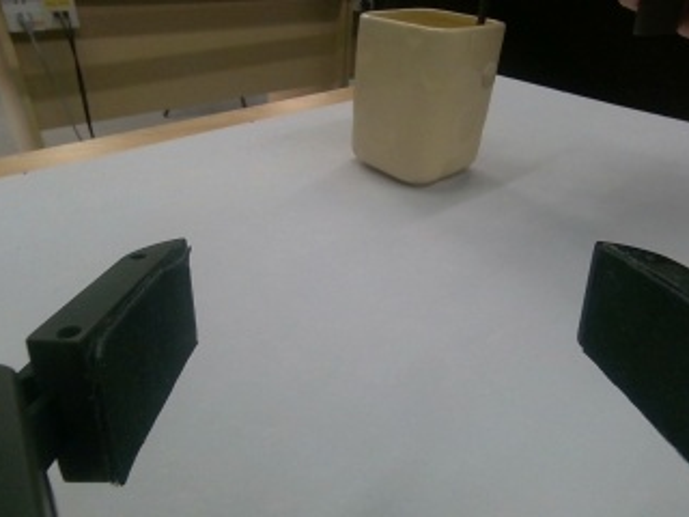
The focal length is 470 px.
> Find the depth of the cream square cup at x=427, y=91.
The estimated depth of the cream square cup at x=427, y=91 from the camera is 0.306 meters.
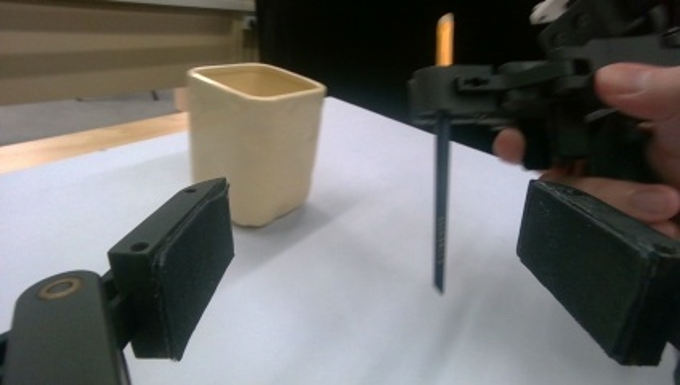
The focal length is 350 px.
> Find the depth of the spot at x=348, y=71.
The estimated depth of the spot at x=348, y=71 from the camera is 1.106 meters.
